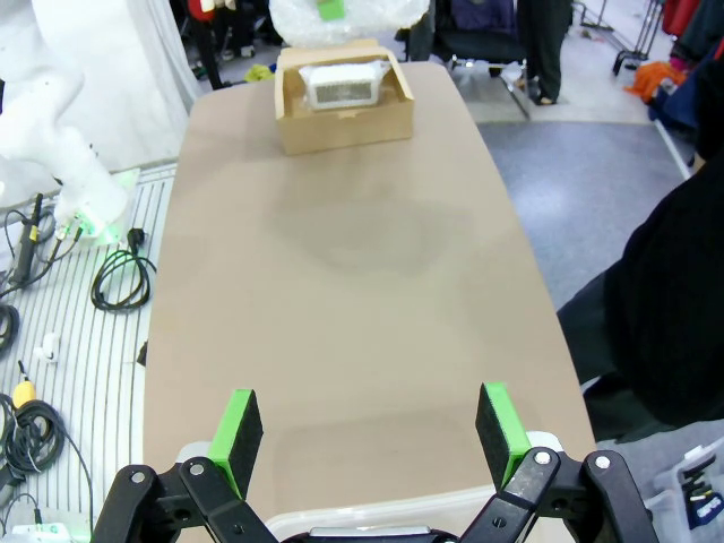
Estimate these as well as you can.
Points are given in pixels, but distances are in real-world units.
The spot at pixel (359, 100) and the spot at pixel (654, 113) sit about 262.1 cm from each other.
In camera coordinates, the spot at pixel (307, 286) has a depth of 59.3 cm.
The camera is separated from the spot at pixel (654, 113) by 220.6 cm.
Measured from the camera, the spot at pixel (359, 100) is 78.4 cm away.
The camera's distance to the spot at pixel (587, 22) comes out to 291.2 cm.
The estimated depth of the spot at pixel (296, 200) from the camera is 67.7 cm.
